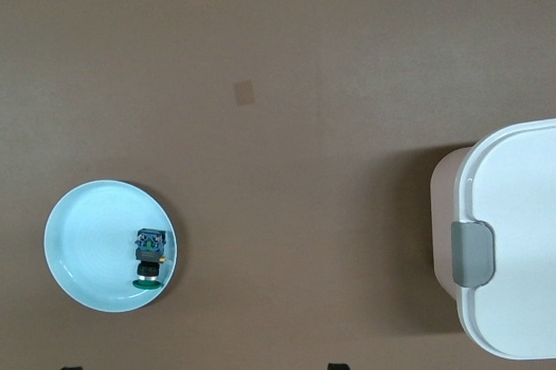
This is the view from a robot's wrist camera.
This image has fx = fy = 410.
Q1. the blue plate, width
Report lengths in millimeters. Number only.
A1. 182

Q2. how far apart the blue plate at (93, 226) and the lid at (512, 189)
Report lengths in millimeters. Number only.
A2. 494

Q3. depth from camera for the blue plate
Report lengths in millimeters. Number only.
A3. 569

